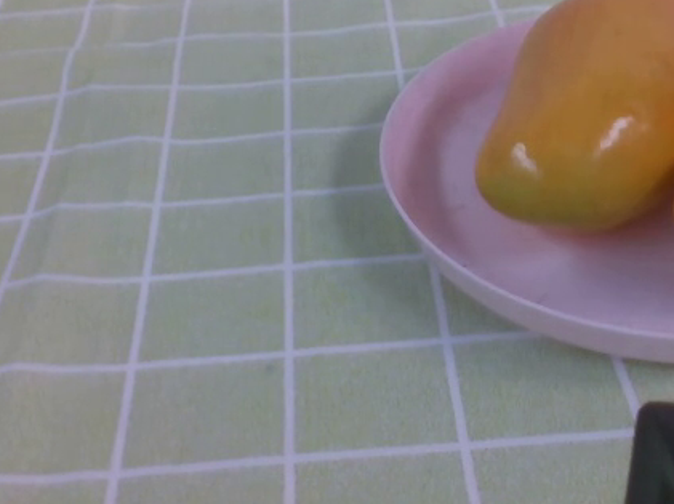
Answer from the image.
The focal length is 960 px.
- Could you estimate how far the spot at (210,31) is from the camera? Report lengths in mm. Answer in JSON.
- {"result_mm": 449}
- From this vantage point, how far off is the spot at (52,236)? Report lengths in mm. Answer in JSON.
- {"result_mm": 341}
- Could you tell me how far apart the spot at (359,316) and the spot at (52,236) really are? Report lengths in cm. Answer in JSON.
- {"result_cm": 11.8}
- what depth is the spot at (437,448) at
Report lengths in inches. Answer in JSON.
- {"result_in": 10.1}
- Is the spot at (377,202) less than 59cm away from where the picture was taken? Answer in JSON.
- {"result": true}
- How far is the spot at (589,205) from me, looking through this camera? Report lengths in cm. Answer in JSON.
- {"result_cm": 28.9}
